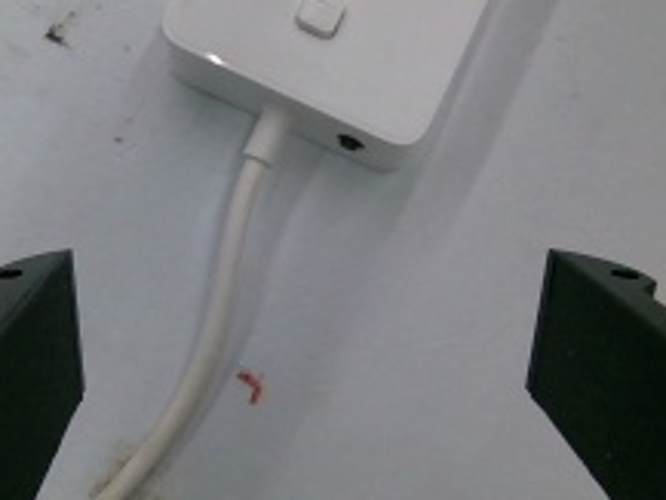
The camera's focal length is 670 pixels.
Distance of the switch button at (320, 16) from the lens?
7.9 inches
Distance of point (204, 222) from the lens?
8.6 inches
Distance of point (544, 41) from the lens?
9.5 inches
